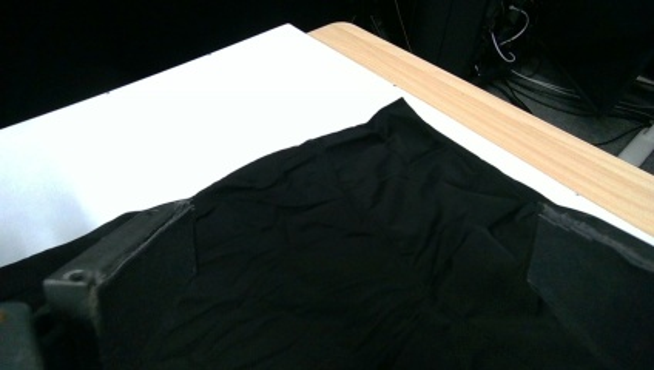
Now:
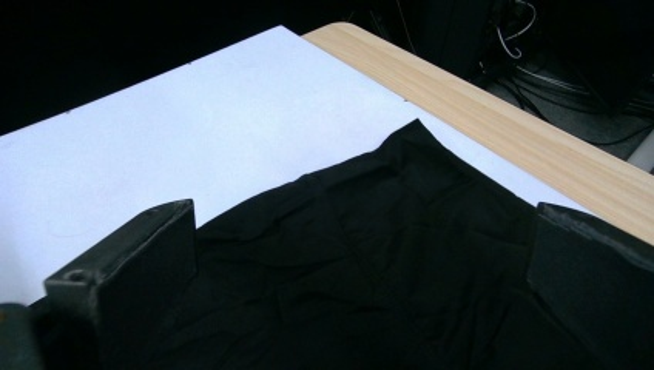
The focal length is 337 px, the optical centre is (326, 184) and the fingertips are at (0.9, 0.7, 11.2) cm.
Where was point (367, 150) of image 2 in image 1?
[360, 123]
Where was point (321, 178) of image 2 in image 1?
[322, 141]
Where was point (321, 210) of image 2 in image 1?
[321, 165]
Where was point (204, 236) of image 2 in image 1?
[226, 184]
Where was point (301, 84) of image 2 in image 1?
[305, 72]
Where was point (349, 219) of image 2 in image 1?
[343, 172]
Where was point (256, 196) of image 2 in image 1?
[270, 155]
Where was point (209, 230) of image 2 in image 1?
[230, 179]
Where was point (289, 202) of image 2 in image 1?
[296, 158]
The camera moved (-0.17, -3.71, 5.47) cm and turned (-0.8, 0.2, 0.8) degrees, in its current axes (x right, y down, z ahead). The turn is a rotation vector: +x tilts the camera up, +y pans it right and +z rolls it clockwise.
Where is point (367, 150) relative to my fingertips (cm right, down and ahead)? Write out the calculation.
Same point in image 1: (360, 123)
Lens distortion: small
Without the rotation = (360, 123) rotated by (0.8, -0.2, -0.8) degrees = (358, 118)
Shift in y = 118 - 150 = -32 px
Pixels from centre = 118 - 184 = -66 px
Depth = (focal length * move down - pixels from centre * move ahead) / shift = (337 * (-3.71) - (-66) * 5.47) / (-32) = (-1250.27 - (-361.02)) / (-32) = -889.25 / (-32) = 27.8 cm
Right of the camera = (x - centre x) * depth / focal length = (367 - 326) * 27.8 / 337 = 3.4 cm
Down from the camera = (y - centre y) * depth / focal length = (150 - 184) * 27.8 / 337 = -2.8 cm
From the fingertips = (right, down, depth) - fingertips = (3.4, -2.8, 27.8) - (0.9, 0.7, 11.2) = (2.5, -3.5, 16.6) cm
Is that point where the fingertips would close? no
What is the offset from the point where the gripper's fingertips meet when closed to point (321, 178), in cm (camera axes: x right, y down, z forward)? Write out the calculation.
Same point in image 1: (322, 141)
Lens distortion: small
Without the rotation = (322, 141) rotated by (0.8, -0.2, -0.8) degrees = (320, 136)
Shift in y = 136 - 178 = -42 px
Pixels from centre = 136 - 184 = -48 px
Depth = (focal length * move down - pixels from centre * move ahead) / shift = (337 * (-3.71) - (-48) * 5.47) / (-42) = (-1250.27 - (-262.56)) / (-42) = -987.71 / (-42) = 23.5 cm
Right of the camera = (x - centre x) * depth / focal length = (321 - 326) * 23.5 / 337 = -0.3 cm
Down from the camera = (y - centre y) * depth / focal length = (178 - 184) * 23.5 / 337 = -0.4 cm
From the fingertips = (right, down, depth) - fingertips = (-0.3, -0.4, 23.5) - (0.9, 0.7, 11.2) = (-1.2, -1.1, 12.3) cm
Is that point where the fingertips would close? no
